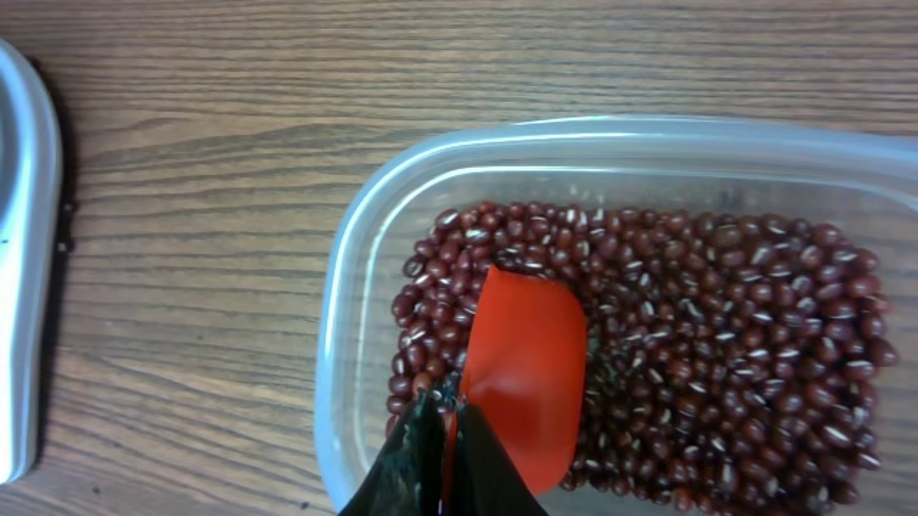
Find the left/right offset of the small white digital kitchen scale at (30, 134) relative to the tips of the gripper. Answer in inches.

7.8 in to the left, more or less.

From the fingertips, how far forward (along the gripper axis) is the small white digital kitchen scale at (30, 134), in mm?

The small white digital kitchen scale at (30, 134) is 145 mm ahead.

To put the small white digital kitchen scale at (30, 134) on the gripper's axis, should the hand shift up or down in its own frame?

In the end effector's frame, pointing straight at the small white digital kitchen scale at (30, 134) requires the gripper to move up.

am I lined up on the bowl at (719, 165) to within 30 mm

no

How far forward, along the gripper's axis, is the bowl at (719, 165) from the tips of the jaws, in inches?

It's 1.5 in.

